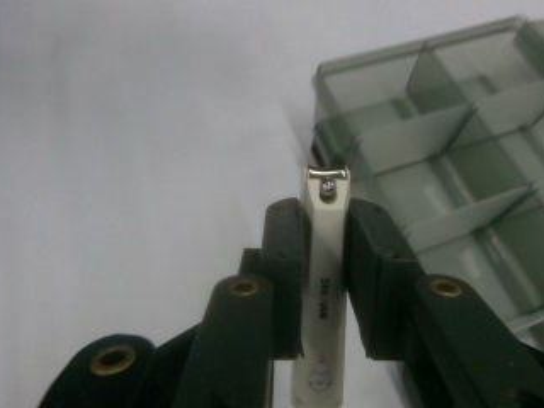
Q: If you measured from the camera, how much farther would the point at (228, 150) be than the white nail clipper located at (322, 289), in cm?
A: 12.5
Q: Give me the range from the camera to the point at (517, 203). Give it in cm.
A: 15.9
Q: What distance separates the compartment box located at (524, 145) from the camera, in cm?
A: 20.8
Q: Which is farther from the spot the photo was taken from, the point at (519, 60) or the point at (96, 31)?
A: point at (96, 31)
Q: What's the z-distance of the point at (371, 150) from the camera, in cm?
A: 18.0
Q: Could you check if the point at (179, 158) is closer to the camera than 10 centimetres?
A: no
